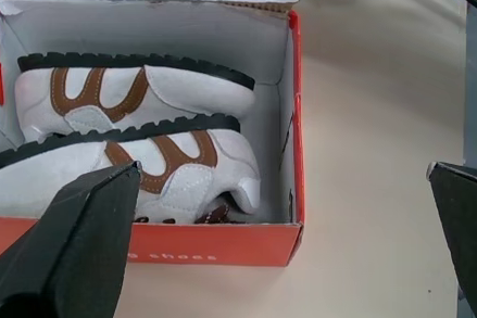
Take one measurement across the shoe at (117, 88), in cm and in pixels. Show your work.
Physical span ≈ 14.3 cm
Edge pixels: (15, 100), (244, 74)
Span in the image = √((244 − 15)² + (100 − 74)²) = 230 px
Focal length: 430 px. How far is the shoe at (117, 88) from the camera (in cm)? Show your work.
Depth = focal length × physical span / span in the image = 430 × 14.3 / 230 = 26.7 cm
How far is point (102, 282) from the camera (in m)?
0.076
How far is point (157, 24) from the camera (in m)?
0.268
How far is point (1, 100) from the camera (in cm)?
27.1
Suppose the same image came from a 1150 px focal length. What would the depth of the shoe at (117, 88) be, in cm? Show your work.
Depth = focal length × physical span / span in the image = 1150 × 14.3 / 230 = 71.5 cm
